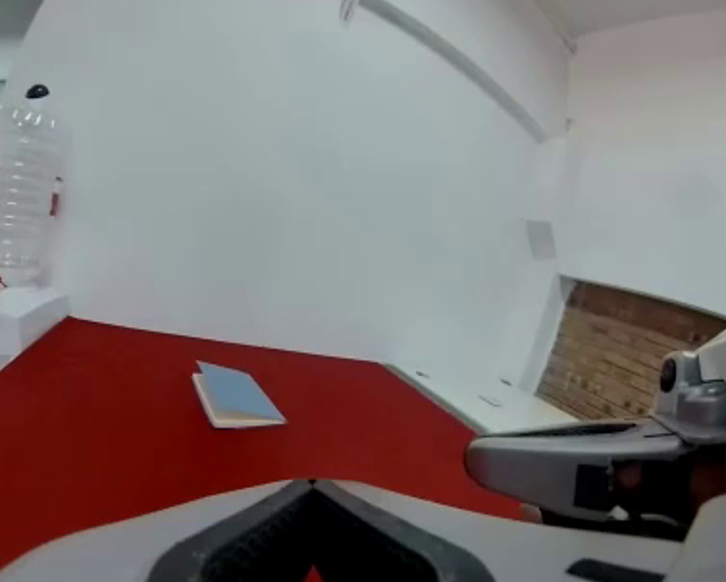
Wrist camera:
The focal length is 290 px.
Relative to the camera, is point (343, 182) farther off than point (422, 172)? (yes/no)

no

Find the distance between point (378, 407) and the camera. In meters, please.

0.753m

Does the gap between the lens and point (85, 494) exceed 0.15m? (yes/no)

yes

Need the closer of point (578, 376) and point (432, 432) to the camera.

point (432, 432)

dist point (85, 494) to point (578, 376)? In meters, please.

2.058m

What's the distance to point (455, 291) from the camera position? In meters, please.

1.377m

